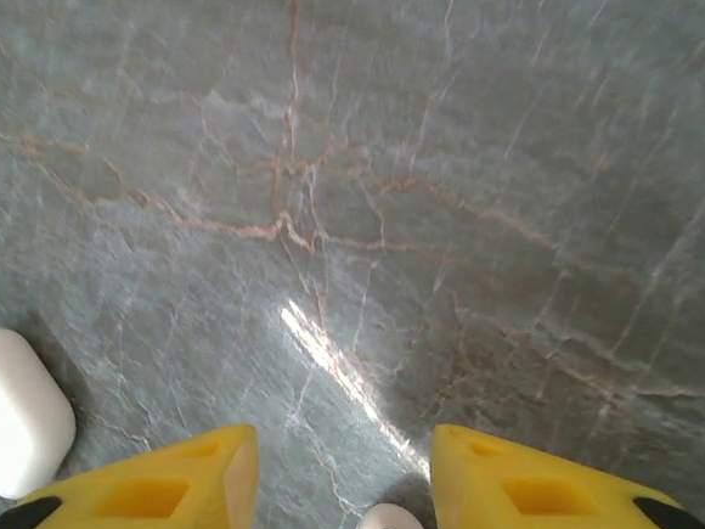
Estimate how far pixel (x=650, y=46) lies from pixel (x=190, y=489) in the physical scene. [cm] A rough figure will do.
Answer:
approx. 11 cm
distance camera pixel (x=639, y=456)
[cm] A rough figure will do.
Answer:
approx. 9 cm
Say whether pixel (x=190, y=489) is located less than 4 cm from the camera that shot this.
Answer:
no
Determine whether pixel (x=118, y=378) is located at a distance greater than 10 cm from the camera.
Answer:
yes
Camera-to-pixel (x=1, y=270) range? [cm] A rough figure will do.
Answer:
approx. 19 cm
